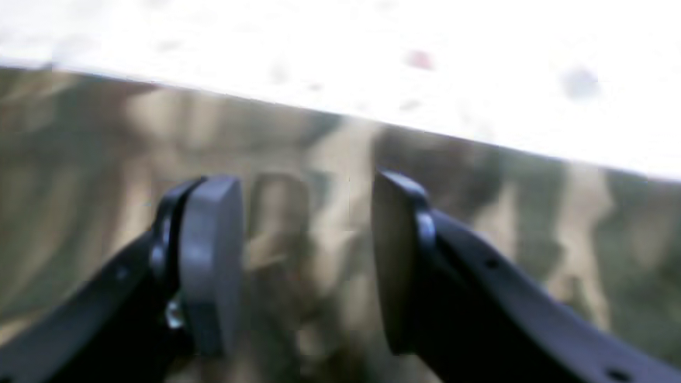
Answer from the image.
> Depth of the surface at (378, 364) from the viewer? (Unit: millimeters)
153 mm, roughly.
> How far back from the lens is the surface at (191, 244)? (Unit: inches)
The camera is 3.2 in from the surface at (191, 244).
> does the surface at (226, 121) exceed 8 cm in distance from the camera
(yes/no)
Yes
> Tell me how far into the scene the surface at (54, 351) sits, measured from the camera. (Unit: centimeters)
Estimated at 5.6 cm.
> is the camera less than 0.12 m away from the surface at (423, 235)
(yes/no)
Yes
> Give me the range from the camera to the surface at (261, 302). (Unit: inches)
Maybe 6.3 in.
